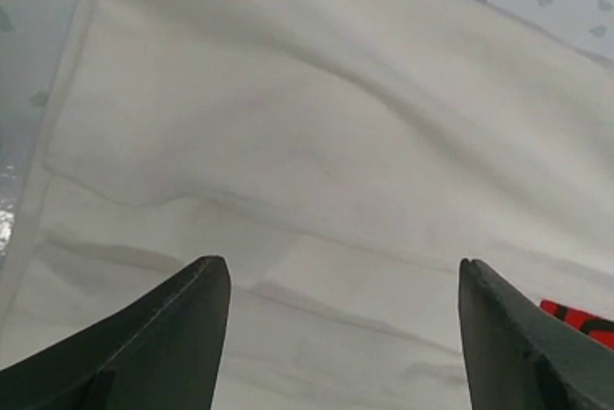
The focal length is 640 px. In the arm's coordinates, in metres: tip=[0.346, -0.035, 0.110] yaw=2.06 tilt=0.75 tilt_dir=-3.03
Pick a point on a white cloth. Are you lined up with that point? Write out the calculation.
White cloth: at (276, 102)
Spot straight below the gripper: (264, 189)
Error right in the picture ≈ 0.005 m
Error up in the picture ≈ 0.033 m
Picture right, in the arm's axes = (cos(yaw), sin(yaw)) = (cos(2.06), sin(2.06)) = (-0.470, 0.883)
Picture up, in the arm's axes = (-sin(yaw), cos(yaw)) = (-0.883, -0.470)
Move = error right × picture right + error up × picture up = 0.005 × (-0.470, 0.883) + 0.033 × (-0.883, -0.470) = (-0.031, -0.011) m
New position = tip + move = (0.346, -0.035) + (-0.031, -0.011) = (0.315, -0.046) m
Distance to move = √((-0.031)² + (-0.011)²) = 0.033 m
Lined up (within 0.02 m)? 0.033 ≥ 0.02, so no
